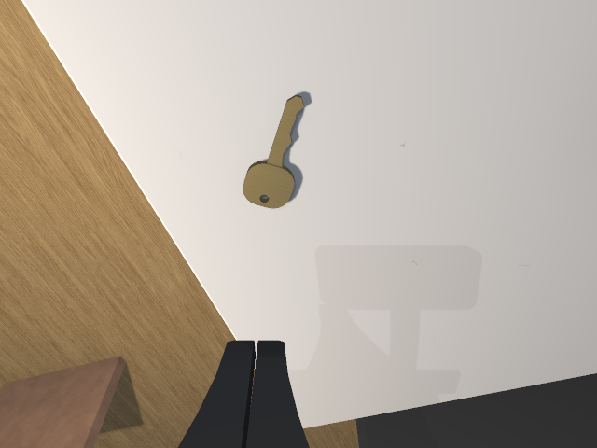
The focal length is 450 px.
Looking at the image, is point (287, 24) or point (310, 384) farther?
point (310, 384)

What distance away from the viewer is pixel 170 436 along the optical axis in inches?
62.83

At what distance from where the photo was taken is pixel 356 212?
20.0cm

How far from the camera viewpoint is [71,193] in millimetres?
1019

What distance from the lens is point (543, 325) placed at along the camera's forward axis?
9.52 inches

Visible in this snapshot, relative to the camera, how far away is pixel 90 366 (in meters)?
1.346

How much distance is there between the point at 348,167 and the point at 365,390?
0.155m

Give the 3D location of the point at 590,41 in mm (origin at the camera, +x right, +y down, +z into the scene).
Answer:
(103, -64, 159)

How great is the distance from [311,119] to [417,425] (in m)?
0.496

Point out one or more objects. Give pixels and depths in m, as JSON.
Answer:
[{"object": "key", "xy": [273, 169], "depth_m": 0.185}]

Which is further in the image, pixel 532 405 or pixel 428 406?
pixel 428 406

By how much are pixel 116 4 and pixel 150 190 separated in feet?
0.240

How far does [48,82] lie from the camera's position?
87.4cm

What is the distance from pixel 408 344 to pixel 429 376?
0.108 feet

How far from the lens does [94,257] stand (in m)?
1.125

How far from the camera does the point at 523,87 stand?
0.168 metres

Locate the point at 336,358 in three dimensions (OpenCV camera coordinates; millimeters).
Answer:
(22, 77, 259)

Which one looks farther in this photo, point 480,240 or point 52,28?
point 480,240
